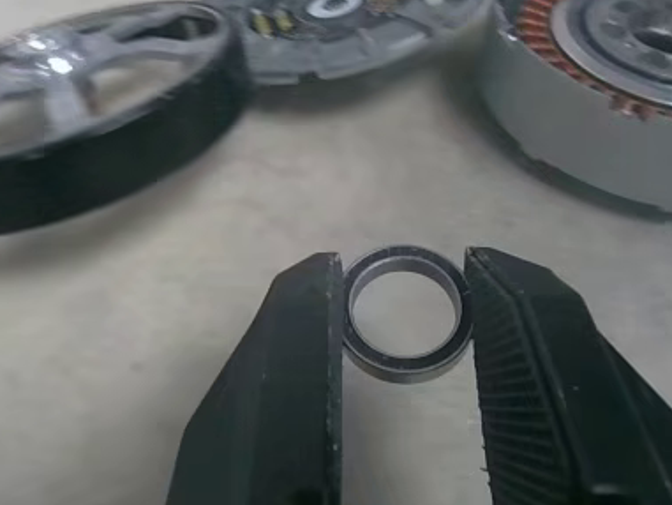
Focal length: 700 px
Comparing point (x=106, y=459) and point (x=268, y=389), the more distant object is point (x=106, y=459).
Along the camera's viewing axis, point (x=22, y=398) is 135 millimetres out.
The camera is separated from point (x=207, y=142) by 145 millimetres.
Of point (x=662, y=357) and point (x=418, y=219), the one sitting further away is point (x=418, y=219).
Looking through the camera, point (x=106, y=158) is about 130 millimetres away.
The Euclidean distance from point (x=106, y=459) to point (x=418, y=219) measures 88 millimetres.
